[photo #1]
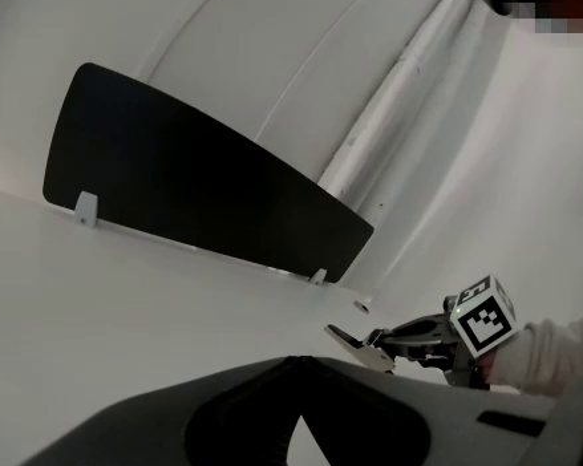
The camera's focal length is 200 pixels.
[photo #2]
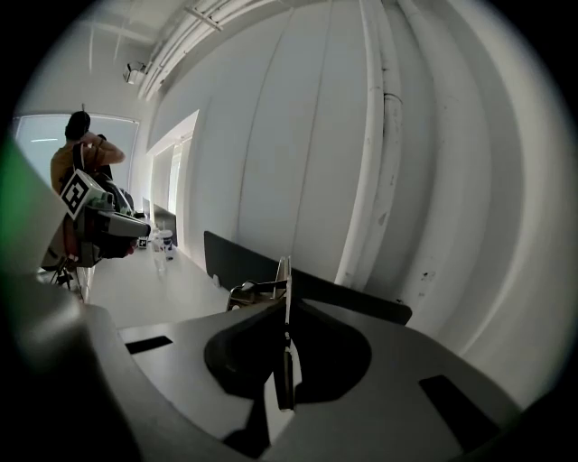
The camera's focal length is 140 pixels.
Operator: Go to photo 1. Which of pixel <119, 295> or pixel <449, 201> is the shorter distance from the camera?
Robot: pixel <119, 295>
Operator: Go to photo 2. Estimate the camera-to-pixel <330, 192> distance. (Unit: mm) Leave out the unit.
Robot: 439
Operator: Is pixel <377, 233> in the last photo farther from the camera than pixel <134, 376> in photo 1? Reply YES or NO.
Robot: YES
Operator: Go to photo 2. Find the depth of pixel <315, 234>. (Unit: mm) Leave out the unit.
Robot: 483
